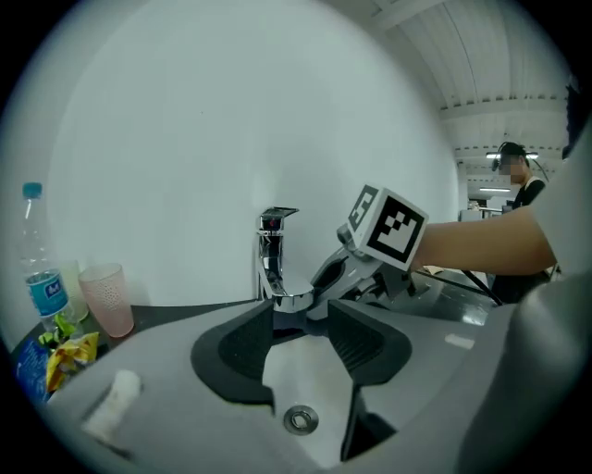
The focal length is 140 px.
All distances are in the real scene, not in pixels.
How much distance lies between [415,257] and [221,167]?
338 millimetres

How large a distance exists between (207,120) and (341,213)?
37.3 cm

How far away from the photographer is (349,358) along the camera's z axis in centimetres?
6.7

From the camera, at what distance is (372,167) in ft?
1.319

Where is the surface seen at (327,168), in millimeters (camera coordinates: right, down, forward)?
(77, -169, 329)

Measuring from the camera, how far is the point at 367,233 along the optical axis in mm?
120

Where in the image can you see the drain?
(299, 419)

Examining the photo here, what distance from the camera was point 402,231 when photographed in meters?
0.117

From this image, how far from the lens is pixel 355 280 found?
14.5cm

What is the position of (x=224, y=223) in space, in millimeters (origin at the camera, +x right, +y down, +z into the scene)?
(-136, -21, 242)

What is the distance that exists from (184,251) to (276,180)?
0.736 ft

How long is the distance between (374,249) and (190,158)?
314 millimetres

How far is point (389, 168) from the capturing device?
445mm

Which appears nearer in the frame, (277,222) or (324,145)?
(277,222)

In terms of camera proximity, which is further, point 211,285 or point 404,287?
point 211,285

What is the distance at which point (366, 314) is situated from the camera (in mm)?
66

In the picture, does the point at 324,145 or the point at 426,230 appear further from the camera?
the point at 324,145

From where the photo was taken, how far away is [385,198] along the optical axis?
0.375ft
